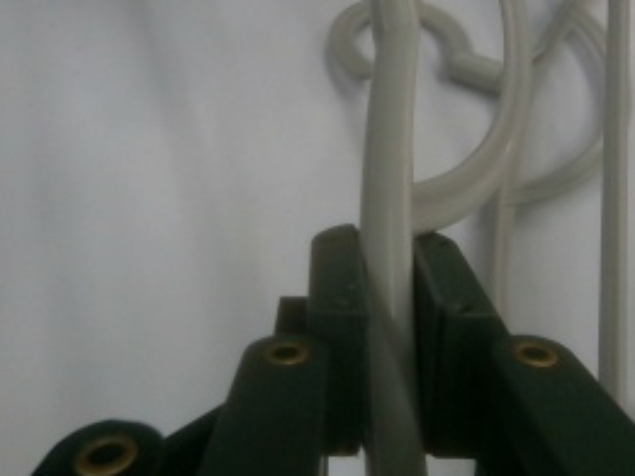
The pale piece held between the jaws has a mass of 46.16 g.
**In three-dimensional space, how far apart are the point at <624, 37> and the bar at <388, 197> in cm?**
It comes to 22.9 cm.

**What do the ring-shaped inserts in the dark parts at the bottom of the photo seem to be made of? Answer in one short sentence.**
They seem to be made of a brass-coloured metal.

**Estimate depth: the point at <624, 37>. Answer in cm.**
25.1 cm.

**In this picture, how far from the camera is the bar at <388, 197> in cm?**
The bar at <388, 197> sits about 9.1 cm away.

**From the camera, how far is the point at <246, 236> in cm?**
Maybe 20.4 cm.

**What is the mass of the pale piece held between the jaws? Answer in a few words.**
46.16 g

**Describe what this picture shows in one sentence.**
A dark two-fingered gripper is closed around a pale grey rod or tube, with more curved and straight pieces of similar material lying on a plain white surface.

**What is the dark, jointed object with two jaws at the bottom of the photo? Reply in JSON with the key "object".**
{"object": "robot gripper"}

